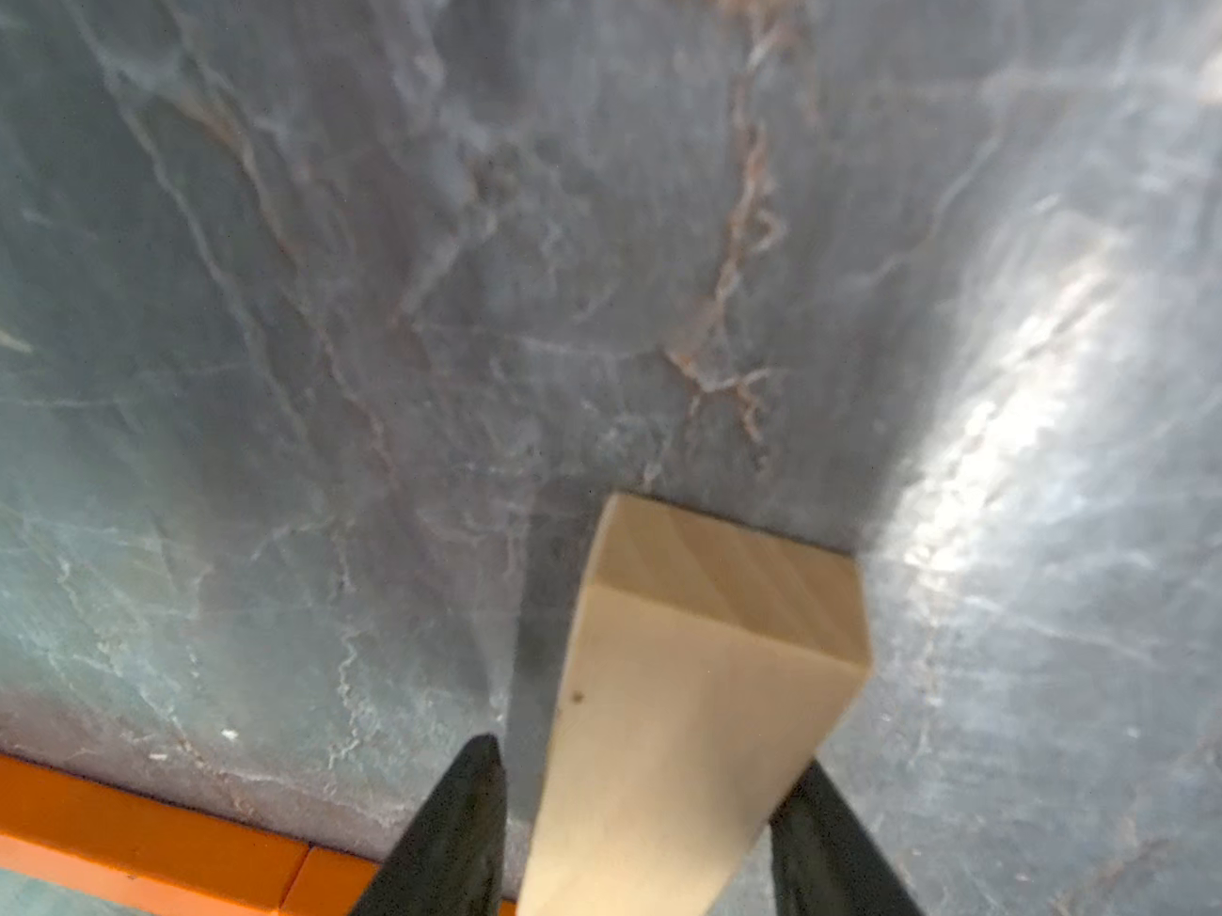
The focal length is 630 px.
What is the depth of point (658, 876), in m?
0.10
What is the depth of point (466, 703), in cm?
10.8
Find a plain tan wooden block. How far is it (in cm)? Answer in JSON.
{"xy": [721, 659], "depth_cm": 6.9}
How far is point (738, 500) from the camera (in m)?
0.07
